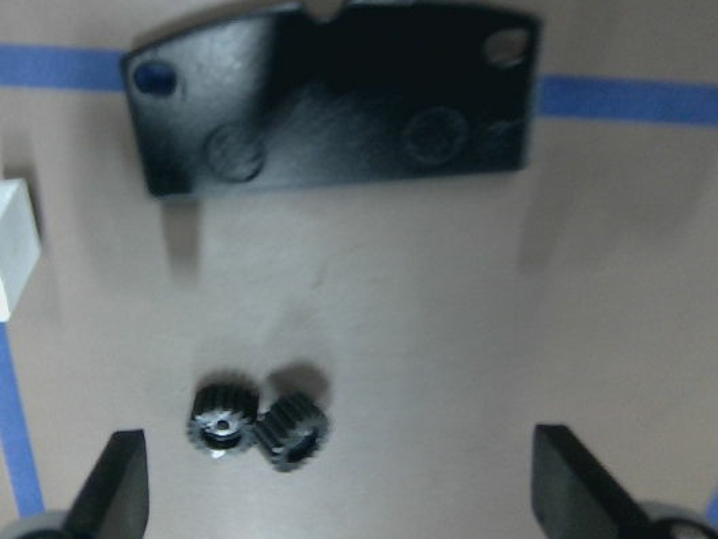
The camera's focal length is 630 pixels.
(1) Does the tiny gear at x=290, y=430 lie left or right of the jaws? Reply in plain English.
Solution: From what I can see, left.
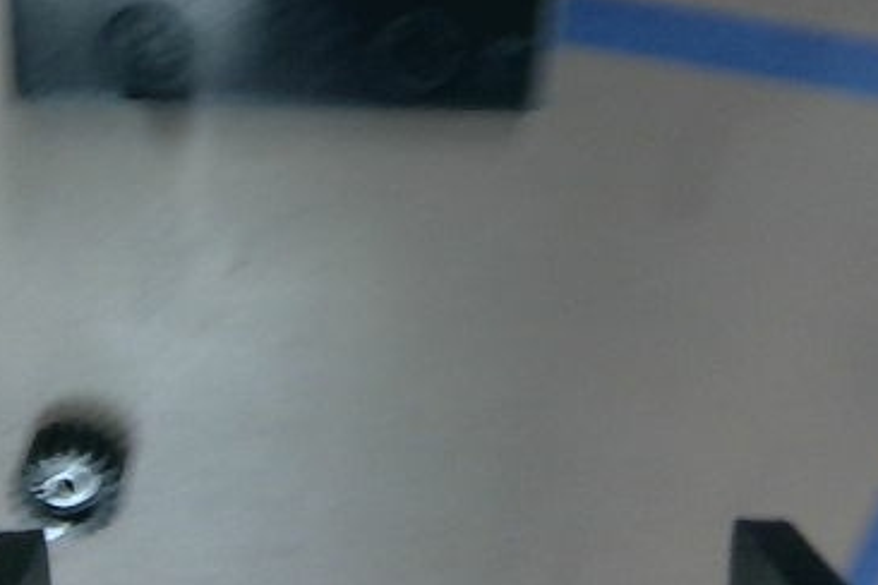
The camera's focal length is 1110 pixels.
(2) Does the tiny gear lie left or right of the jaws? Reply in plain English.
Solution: From what I can see, left.
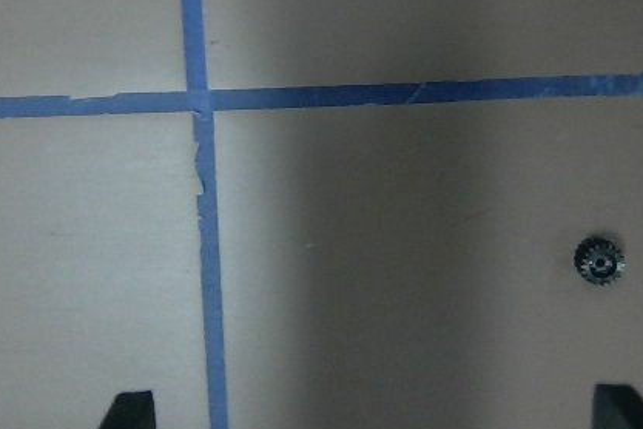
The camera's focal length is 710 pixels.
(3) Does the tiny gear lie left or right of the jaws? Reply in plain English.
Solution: From what I can see, right.
